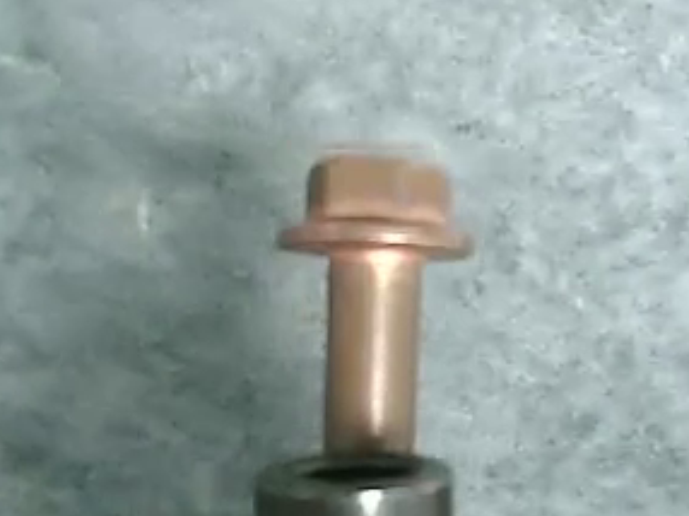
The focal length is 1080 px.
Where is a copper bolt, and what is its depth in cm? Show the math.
Pixel: (377, 210)
Edges: (374, 155), (374, 452)
Apparent size = 452 - 155 = 297 px
Real size ≈ 3.2 cm
Distance from the camera = focal length · real size / apparent size = 1080 · 3.2 / 297 = 11.6 cm
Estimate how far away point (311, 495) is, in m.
0.11
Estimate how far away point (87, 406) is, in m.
0.17
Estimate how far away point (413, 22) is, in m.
0.21
